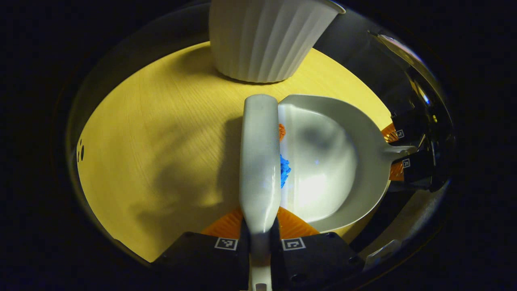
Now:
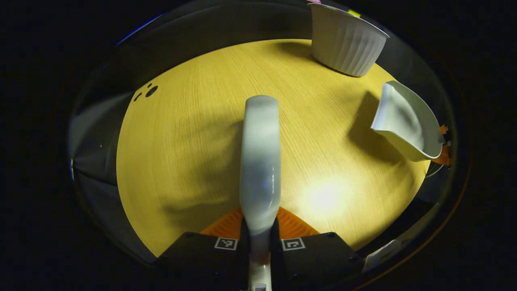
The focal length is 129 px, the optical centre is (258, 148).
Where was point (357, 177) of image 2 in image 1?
hidden
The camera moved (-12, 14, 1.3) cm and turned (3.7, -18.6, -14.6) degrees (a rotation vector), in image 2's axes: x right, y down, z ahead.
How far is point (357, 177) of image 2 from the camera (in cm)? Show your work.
Same point in image 1: hidden, so can't triangulate
Depth by eye ~ 15.4 cm
